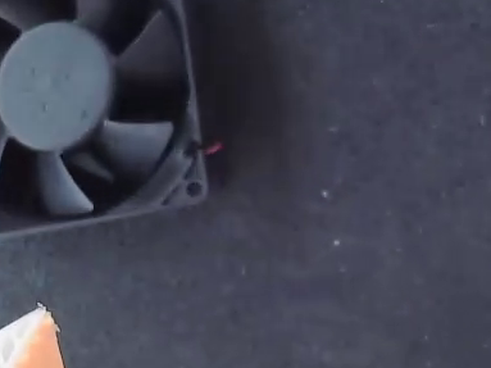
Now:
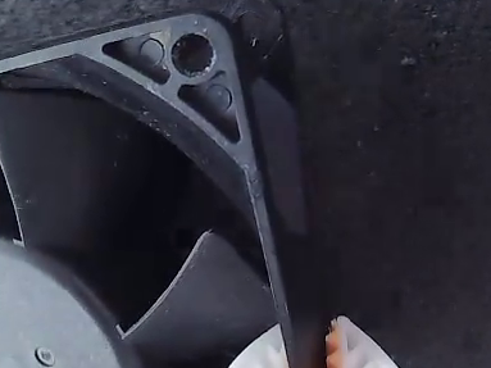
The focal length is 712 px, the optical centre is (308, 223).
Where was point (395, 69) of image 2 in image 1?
out of view
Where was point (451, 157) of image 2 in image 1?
[265, 39]
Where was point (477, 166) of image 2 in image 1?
[278, 44]
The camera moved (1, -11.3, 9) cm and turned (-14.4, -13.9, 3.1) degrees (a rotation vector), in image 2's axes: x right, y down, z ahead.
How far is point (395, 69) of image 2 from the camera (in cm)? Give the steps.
In image 1: out of view, so can't triangulate
Estimated depth: about 12.3 cm
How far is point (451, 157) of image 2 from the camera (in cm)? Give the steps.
In image 1: (265, 39)
Lens distortion: too large to triangulate
Estimated depth: about 12.8 cm
